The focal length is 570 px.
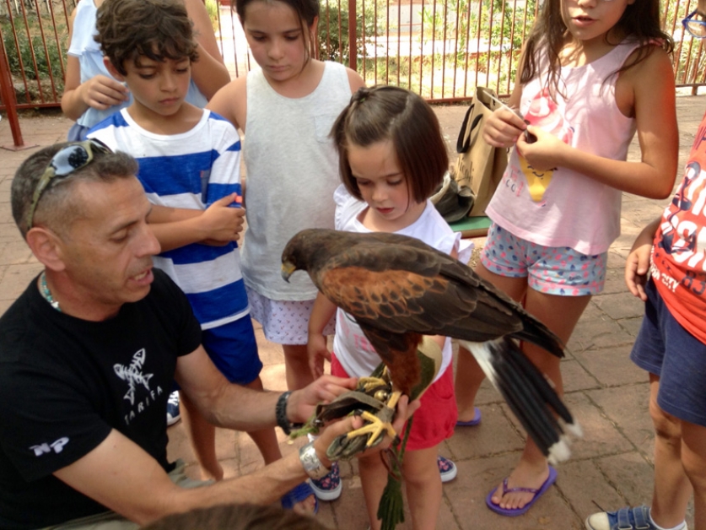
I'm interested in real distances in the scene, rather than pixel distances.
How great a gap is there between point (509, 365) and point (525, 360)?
5 cm

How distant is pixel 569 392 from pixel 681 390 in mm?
1744

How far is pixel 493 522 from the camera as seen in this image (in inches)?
113

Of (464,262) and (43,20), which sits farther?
(43,20)

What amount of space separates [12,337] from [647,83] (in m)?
2.44

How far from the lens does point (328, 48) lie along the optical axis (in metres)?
11.9

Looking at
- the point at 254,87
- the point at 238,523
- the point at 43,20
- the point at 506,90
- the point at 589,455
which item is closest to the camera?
the point at 238,523

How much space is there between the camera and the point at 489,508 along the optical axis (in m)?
2.95

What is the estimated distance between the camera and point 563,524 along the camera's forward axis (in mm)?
2846

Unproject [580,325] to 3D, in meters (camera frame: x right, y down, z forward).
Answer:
(1.77, 0.47, 4.47)

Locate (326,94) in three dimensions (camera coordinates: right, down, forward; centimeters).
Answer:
(-12, -78, 264)

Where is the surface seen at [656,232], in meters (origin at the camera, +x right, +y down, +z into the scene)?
(1.27, -0.14, 2.40)

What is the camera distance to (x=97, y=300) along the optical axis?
1.95 m

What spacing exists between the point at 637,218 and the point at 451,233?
4727 millimetres

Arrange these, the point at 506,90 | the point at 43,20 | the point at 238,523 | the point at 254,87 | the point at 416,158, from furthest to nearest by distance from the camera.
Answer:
the point at 43,20
the point at 506,90
the point at 254,87
the point at 416,158
the point at 238,523

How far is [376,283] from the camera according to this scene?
5.88 feet

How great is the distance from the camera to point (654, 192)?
92.8 inches

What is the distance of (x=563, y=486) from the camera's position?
3040 mm

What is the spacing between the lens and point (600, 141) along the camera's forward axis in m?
2.40

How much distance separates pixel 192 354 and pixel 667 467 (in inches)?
79.6

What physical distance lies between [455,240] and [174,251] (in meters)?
1.19

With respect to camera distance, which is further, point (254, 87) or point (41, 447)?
point (254, 87)
